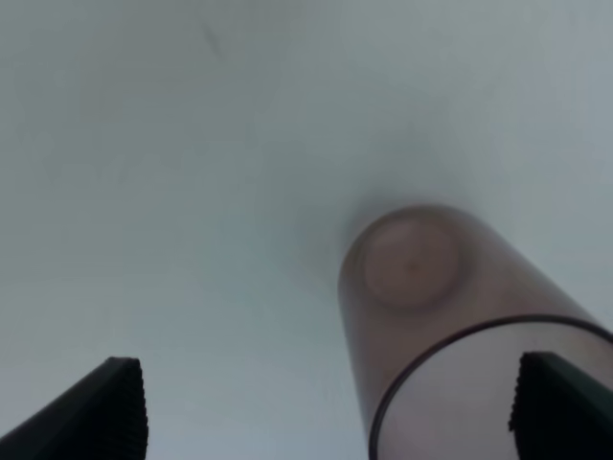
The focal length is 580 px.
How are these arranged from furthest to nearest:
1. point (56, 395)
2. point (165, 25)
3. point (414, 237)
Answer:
1. point (56, 395)
2. point (414, 237)
3. point (165, 25)

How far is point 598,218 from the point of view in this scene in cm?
20.7

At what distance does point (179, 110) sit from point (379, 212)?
7.7cm

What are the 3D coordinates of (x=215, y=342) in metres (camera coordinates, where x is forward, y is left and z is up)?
(0.224, 0.034, -0.045)

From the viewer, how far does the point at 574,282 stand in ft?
0.706

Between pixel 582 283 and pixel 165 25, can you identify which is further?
pixel 582 283

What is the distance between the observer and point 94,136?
7.78 inches

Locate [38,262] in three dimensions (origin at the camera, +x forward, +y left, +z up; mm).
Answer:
(213, 97, -13)

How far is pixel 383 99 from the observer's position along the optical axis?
193 millimetres

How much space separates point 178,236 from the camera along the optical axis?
0.688 ft

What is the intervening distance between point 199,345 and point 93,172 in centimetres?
7.5

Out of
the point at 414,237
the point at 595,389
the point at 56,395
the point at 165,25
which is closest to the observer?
the point at 595,389

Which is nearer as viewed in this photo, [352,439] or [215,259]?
[215,259]

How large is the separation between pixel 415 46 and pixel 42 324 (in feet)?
0.551

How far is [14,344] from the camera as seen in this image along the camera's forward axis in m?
0.225

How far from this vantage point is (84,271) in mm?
215

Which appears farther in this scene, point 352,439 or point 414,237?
point 352,439

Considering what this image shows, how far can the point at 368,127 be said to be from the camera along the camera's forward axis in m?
0.196

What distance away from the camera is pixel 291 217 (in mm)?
207

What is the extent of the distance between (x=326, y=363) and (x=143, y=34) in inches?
5.32

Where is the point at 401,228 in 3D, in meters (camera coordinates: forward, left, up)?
(0.208, -0.035, -0.001)

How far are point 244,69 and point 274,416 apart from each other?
0.444 feet

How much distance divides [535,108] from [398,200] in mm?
54
